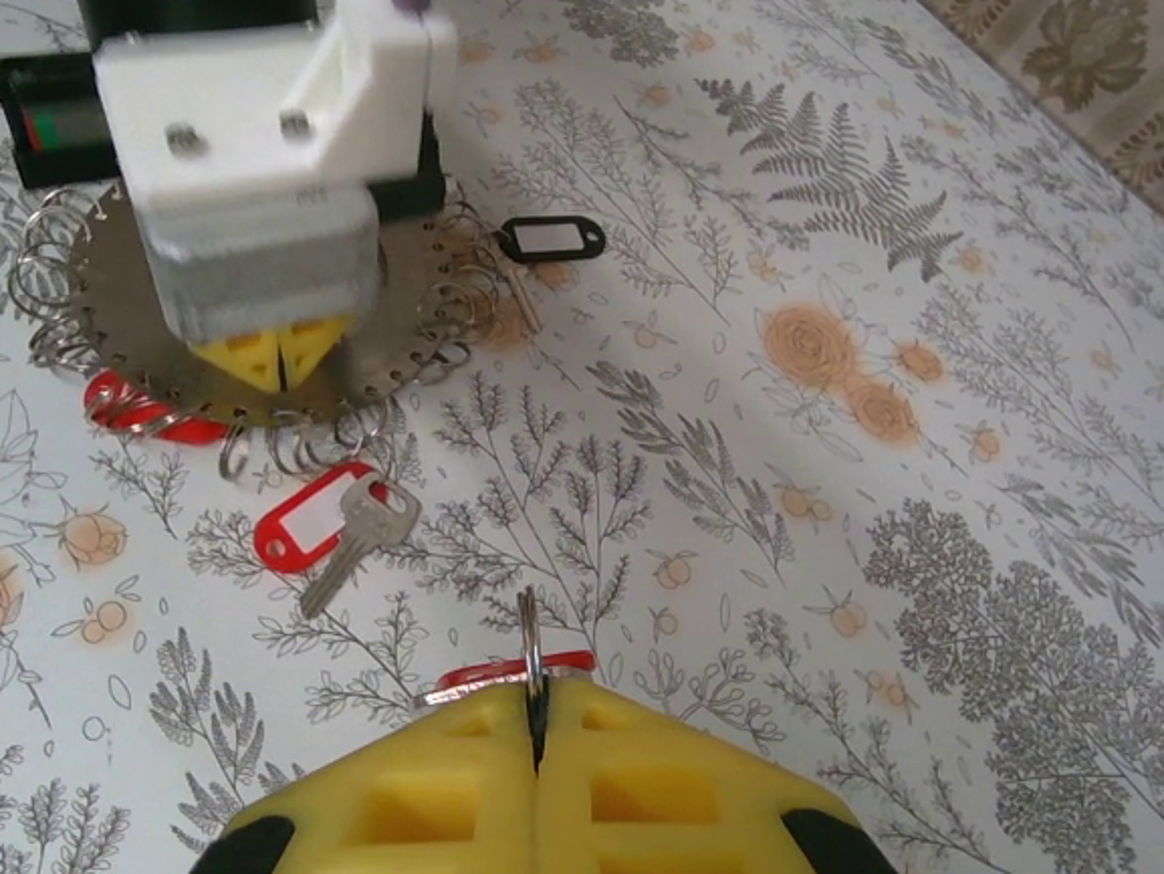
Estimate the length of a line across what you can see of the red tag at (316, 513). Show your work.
Actual size ≈ 2.1 cm
Endpoints: (300, 490), (336, 541)
Apparent size = sqrt((336 - 300)^2 + (541 - 490)^2) = 62 px
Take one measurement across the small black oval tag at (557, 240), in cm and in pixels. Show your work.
Actual size ≈ 4.7 cm
Endpoints: (499, 240), (604, 240)
Apparent size = 604 - 499 = 105 px
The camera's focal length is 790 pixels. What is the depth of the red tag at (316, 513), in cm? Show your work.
Distance = focal length * actual size / apparent size = 790 * 2.1 / 62 = 26.8 cm
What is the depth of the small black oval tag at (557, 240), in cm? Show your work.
Distance = focal length * actual size / apparent size = 790 * 4.7 / 105 = 35.4 cm
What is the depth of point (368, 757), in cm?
7.4
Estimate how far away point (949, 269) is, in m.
0.39
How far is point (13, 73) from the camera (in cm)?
17.4
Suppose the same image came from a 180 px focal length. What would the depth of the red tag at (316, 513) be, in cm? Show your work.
Distance = focal length * actual size / apparent size = 180 * 2.1 / 62 = 6.1 cm
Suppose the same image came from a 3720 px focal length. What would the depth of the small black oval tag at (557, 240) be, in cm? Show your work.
Distance = focal length * actual size / apparent size = 3720 * 4.7 / 105 = 166.5 cm
